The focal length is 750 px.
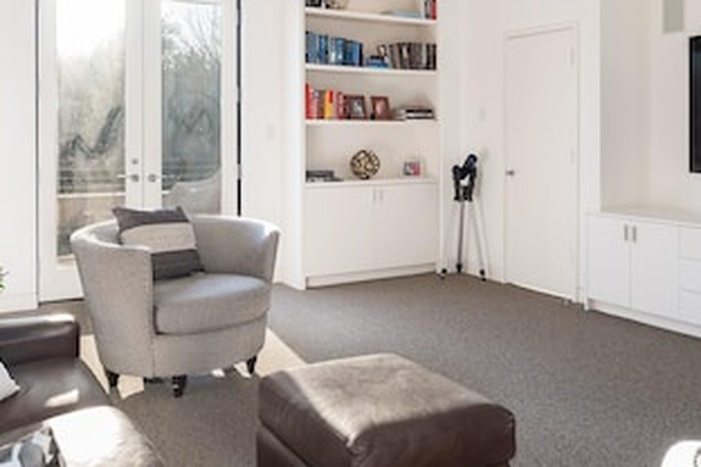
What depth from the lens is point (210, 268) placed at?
416 cm

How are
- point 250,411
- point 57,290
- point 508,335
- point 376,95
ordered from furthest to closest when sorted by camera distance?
point 376,95 > point 57,290 > point 508,335 > point 250,411

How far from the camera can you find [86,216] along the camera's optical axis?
5.49m

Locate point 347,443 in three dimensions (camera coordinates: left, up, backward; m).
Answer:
(0.00, -0.56, -2.09)

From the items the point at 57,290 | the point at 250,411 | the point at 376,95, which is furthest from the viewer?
the point at 376,95

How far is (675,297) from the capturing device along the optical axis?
15.0ft

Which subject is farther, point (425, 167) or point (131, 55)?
point (425, 167)

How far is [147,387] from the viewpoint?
3795mm

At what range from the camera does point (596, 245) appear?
198 inches

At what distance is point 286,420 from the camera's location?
93.6 inches

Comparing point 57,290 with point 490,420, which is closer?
point 490,420

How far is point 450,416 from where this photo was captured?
2.20 m

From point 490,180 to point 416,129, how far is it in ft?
2.91

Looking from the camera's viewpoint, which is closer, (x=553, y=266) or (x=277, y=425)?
(x=277, y=425)

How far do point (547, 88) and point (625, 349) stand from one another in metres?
2.15

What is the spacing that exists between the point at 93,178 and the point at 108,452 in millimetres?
3862

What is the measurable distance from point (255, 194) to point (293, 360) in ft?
7.11

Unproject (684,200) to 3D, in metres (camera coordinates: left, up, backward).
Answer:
(-2.34, 0.23, -5.13)

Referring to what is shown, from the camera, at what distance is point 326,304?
5461 mm

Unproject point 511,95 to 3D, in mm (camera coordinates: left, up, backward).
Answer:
(-1297, 1115, -5888)

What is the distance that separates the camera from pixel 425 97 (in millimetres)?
6596

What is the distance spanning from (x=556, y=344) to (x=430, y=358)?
31.7 inches

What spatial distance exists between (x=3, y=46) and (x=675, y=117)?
4564mm
